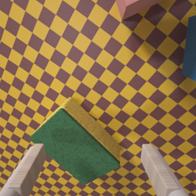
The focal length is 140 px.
what depth is the spot at x=71, y=147 at
A rough figure will do. Answer in a sentence.

The depth is 151 millimeters.

what depth is the sponge at x=78, y=143 at
A rough figure will do. Answer in a sentence.

The depth is 148 millimeters.

what depth is the spot at x=19, y=160 at
A rough figure will do. Answer in a sentence.

The depth is 223 millimeters.

